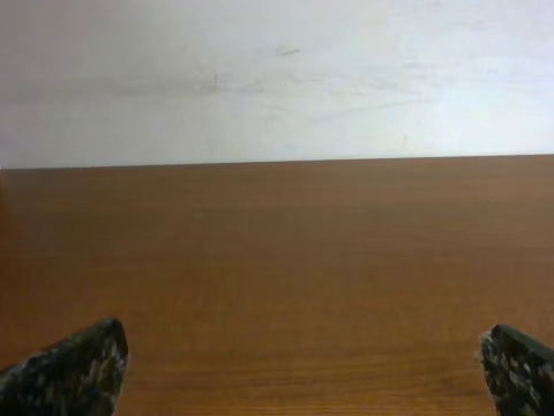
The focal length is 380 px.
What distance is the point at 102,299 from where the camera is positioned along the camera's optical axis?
37.2 cm

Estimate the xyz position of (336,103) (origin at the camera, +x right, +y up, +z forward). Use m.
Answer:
(0.093, 0.162, 0.576)

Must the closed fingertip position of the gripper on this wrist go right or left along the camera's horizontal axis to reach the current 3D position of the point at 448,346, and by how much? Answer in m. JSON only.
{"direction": "right", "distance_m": 0.127}

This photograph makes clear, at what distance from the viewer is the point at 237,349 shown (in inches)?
11.97

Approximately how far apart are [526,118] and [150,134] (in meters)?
0.606

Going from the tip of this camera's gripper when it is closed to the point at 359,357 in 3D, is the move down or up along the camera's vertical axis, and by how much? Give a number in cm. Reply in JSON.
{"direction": "down", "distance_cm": 8.2}

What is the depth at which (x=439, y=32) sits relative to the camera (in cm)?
51.0

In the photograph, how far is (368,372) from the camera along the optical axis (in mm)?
272

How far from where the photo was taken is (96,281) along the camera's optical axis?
39.8 centimetres

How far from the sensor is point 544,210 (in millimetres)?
436

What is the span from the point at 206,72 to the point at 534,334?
52.7 centimetres

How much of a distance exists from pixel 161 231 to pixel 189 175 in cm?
16.6

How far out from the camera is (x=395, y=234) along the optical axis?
424mm

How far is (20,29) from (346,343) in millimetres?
625

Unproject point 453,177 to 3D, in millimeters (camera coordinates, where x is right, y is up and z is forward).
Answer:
(262, 46, 534)

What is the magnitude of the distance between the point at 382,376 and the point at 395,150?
1.368 ft

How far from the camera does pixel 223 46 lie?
55.4cm

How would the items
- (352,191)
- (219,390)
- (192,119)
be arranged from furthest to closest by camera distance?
(192,119)
(352,191)
(219,390)

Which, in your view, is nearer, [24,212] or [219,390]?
[219,390]

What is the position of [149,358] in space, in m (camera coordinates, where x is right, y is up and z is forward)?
(-0.100, -0.119, 0.306)

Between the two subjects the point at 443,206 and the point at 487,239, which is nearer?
the point at 487,239

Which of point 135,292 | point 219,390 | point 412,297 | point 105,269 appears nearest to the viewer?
point 219,390

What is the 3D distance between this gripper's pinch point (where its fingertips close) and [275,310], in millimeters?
250

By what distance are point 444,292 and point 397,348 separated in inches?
3.23

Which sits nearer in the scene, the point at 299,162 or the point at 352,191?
the point at 352,191

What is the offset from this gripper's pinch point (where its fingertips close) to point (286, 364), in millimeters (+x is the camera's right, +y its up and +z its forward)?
(0, -86, 192)

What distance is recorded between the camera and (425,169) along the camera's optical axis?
0.565 meters
